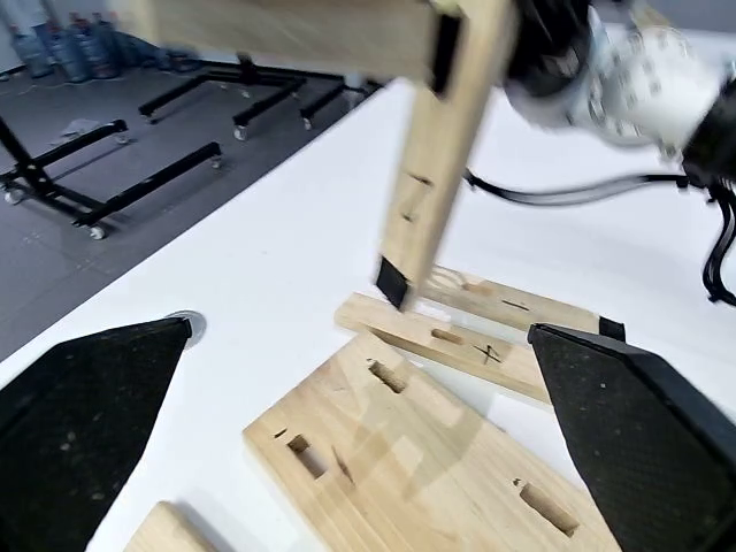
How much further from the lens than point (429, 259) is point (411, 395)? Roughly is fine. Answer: The gap is 0.09m.
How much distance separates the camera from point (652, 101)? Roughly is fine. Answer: 0.22m.
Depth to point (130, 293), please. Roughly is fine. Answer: Looks like 0.41m.
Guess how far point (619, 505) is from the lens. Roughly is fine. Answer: I'd say 0.06m.
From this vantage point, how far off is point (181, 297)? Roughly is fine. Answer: About 0.41m.
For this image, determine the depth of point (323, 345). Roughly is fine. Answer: 0.35m from the camera.
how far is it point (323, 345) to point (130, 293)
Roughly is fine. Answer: My estimate is 0.25m.
